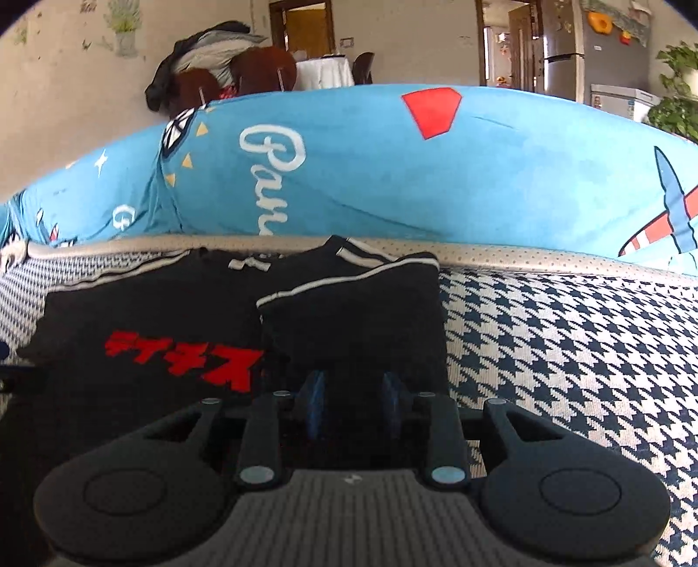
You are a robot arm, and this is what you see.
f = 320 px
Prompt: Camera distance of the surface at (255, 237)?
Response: about 34.9 cm

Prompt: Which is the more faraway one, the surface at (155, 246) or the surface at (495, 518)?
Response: the surface at (155, 246)

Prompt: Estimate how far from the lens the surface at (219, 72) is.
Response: about 125.3 cm

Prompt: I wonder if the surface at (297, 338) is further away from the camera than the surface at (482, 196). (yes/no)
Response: no

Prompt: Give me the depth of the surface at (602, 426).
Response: about 14.3 cm

